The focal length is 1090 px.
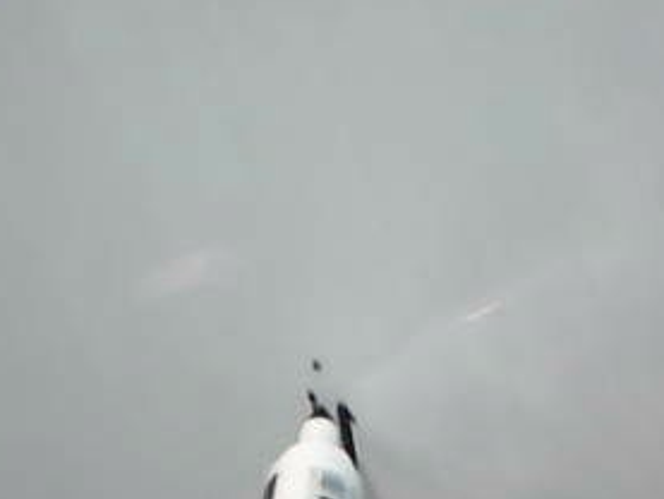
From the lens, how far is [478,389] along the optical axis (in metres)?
0.183

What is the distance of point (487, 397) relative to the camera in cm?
18.3

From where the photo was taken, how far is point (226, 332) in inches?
8.17

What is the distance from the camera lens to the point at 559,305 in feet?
0.567

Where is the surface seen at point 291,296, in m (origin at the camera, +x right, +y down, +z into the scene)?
(-0.007, 0.008, 0.197)

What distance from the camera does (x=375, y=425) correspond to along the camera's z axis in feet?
0.645

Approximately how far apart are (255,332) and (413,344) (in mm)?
33

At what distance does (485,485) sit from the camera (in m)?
0.188

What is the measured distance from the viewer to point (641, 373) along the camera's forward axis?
16.9cm

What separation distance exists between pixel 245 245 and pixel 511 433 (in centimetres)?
5.8

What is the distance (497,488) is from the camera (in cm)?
18.7

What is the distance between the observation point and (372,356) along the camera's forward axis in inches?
7.54

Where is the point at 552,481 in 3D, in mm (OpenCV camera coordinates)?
(37, 39, 181)

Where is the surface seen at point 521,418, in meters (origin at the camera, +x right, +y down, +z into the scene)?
(0.032, 0.028, 0.181)
